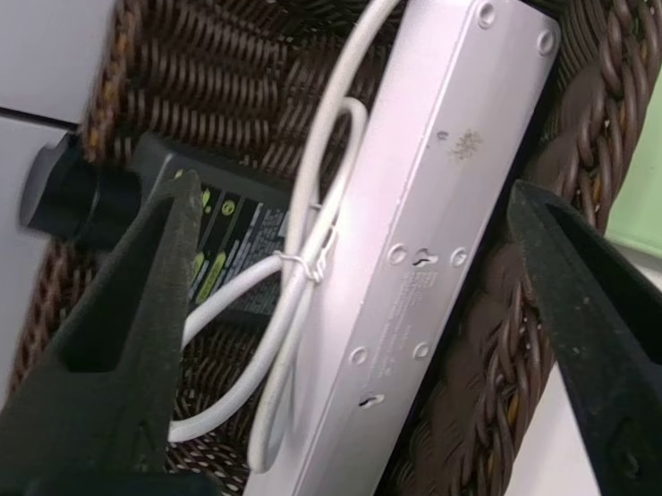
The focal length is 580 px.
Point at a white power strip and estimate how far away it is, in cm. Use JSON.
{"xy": [476, 44], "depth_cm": 18.9}
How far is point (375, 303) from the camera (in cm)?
21.2
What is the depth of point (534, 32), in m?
0.198
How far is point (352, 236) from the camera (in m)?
0.214
